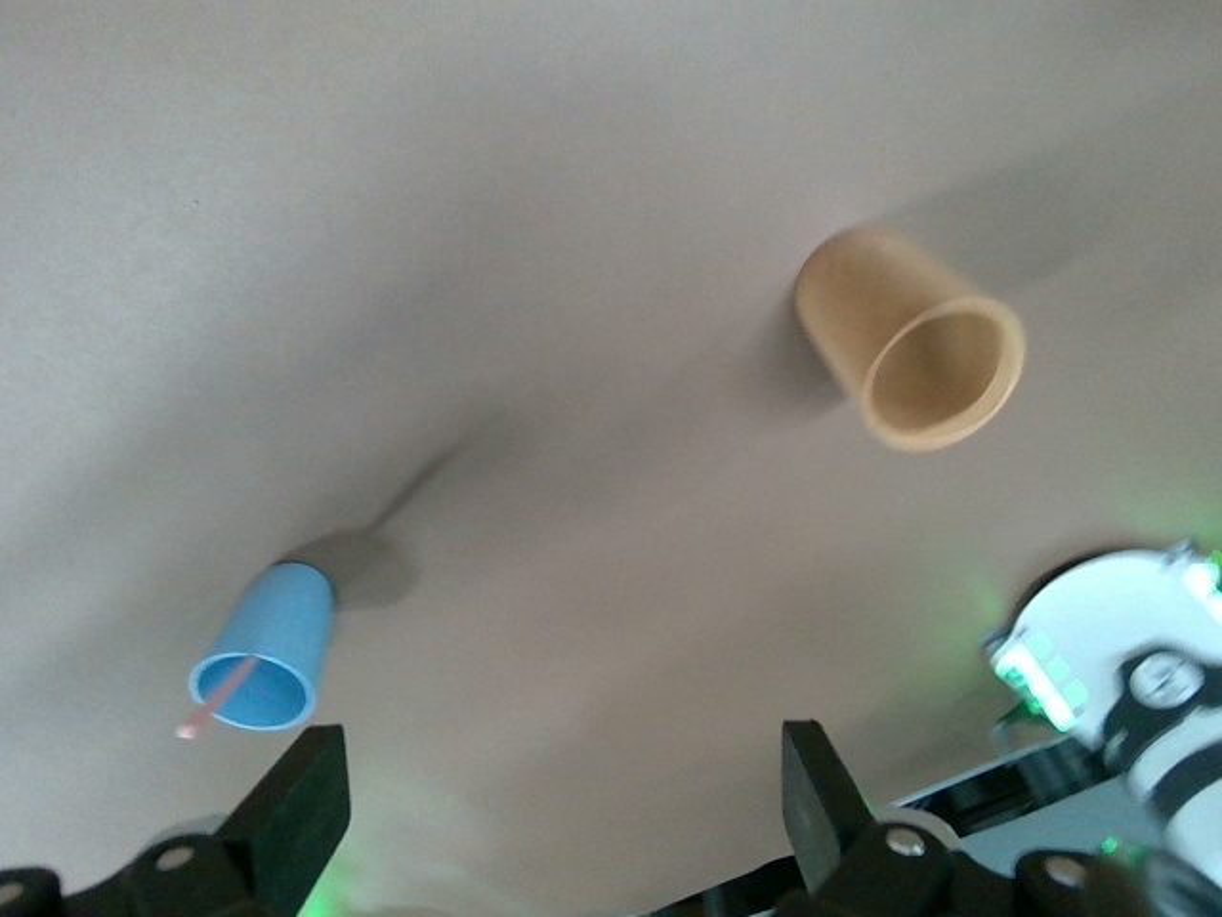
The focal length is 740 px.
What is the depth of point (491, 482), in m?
0.54
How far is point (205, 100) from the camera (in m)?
0.39
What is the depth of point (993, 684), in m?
0.71
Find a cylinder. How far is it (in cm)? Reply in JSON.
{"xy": [927, 352], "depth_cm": 43.0}
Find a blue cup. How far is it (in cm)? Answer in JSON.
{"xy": [277, 625], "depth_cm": 50.0}
